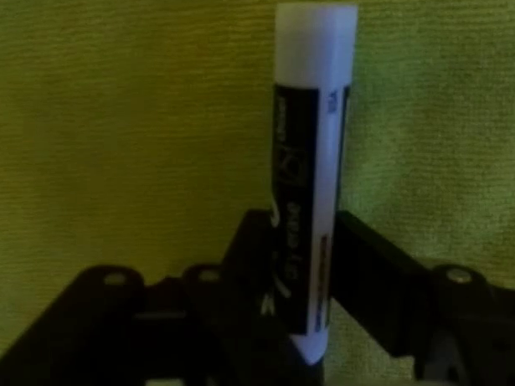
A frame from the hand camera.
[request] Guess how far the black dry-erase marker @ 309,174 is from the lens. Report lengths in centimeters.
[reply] That's 14.7 cm.
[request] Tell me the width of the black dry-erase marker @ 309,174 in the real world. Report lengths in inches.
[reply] My estimate is 0.7 in.
